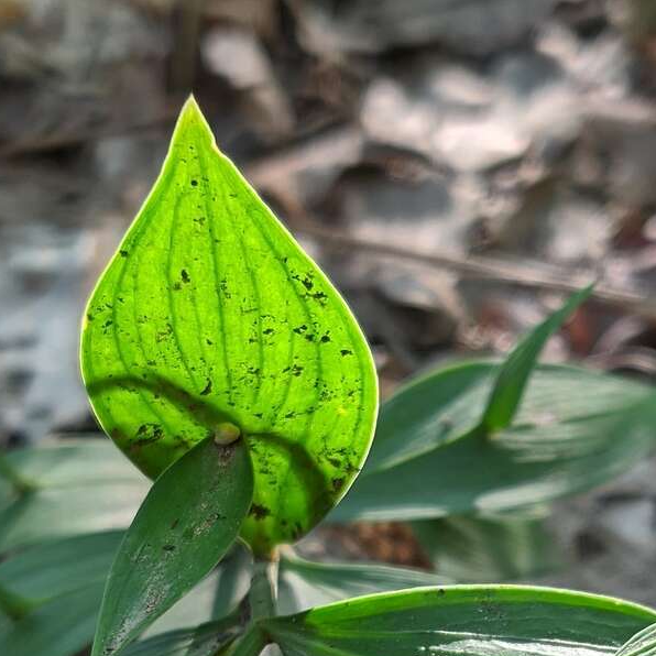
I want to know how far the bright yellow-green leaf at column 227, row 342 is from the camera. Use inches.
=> 9.4 inches
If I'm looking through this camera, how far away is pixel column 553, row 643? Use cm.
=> 23.7 centimeters
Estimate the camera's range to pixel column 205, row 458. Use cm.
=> 24.9 centimeters
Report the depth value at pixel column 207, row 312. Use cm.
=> 23.4 centimeters
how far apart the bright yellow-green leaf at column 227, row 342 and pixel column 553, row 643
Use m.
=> 0.057 meters
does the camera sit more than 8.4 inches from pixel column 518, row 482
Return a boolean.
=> True
